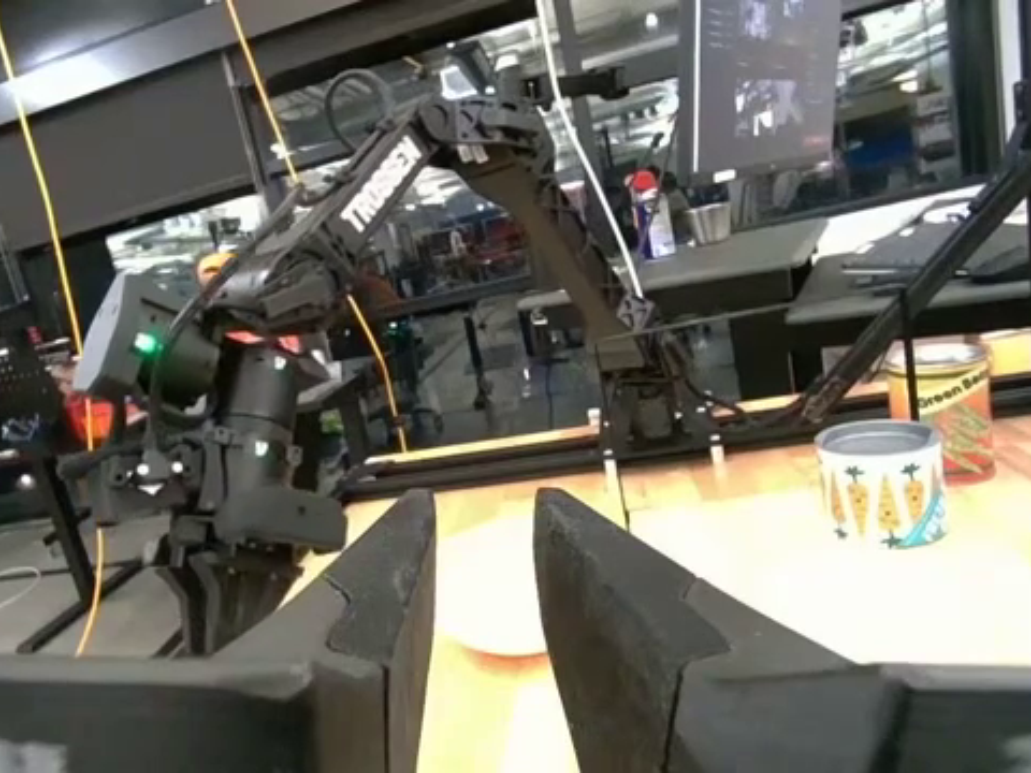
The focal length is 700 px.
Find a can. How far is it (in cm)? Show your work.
Location: (879, 454)
Edges: (878, 421), (884, 545)
Size in the image = √((884 − 878)² + (545 − 421)²) = 124 px
Actual size ≈ 7.6 cm
Depth = focal length × actual size ÷ size in the image = 700 × 7.6 ÷ 124 = 42.9 cm
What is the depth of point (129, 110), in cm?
339.5
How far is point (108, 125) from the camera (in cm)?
342.8
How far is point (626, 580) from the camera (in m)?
0.073
